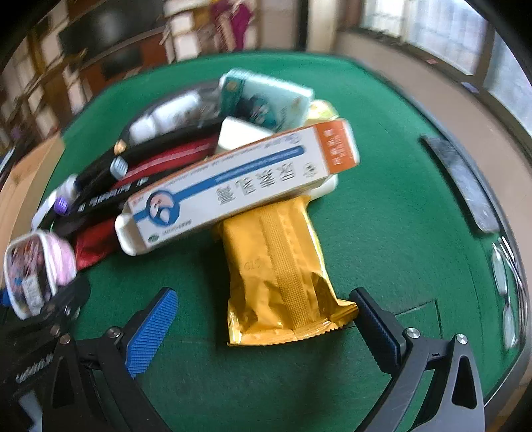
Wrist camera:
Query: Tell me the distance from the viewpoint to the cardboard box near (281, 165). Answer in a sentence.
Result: The estimated depth of the cardboard box near (281, 165) from the camera is 8.6 cm.
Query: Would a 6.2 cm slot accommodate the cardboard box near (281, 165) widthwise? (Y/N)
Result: Y
